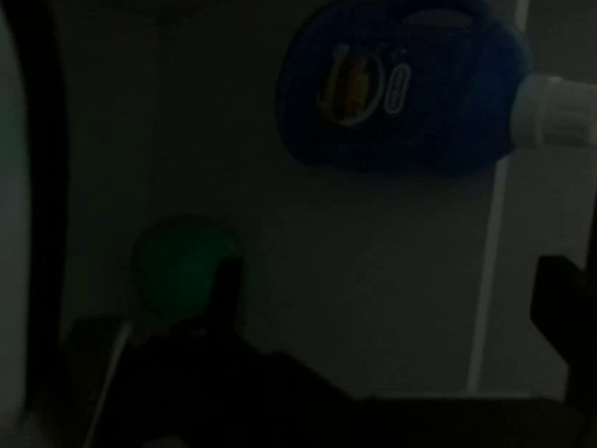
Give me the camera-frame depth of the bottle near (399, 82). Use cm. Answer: Close to 20.0 centimeters.
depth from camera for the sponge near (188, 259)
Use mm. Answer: Depth: 301 millimeters.
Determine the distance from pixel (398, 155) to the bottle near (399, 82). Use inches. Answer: ~1.1 inches
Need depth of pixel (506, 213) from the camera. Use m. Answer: About 0.304 meters.
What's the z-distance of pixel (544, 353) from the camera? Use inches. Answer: Approximately 11.7 inches.
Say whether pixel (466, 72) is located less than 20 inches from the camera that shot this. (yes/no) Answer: Yes.
